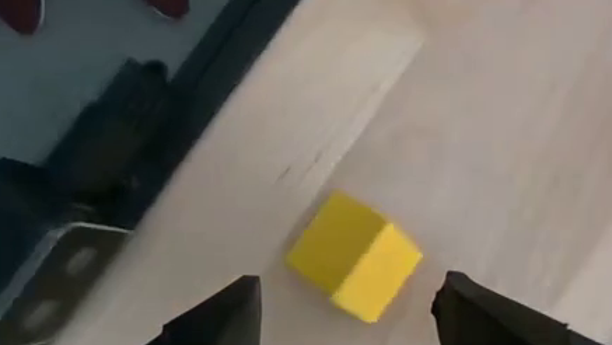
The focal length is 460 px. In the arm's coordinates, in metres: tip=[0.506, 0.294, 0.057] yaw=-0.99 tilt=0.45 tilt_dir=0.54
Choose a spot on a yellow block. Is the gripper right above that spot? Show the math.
Yellow block: pixel (353, 257)
Going straight down, the gripper lands at: (336, 284)
Error right in the picture ≈ 0.005 m
Error up in the picture ≈ 0.008 m
Picture right, in the arm's axes = (cos(yaw), sin(yaw)) = (cos(-0.99), sin(-0.99)) = (0.549, -0.836)
Picture up, in the arm's axes = (-sin(yaw), cos(yaw)) = (0.836, 0.549)
Move = error right × picture right + error up × picture up = 0.005 × (0.549, -0.836) + 0.008 × (0.836, 0.549) = (0.009, 0.000) m
New position = tip + move = (0.506, 0.294) + (0.009, 0.000) = (0.515, 0.294) m
Length of the move = √(0.009² + 0.000²) = 0.009 m
Lined up (within 0.02 m)? 0.009 < 0.02, so yes
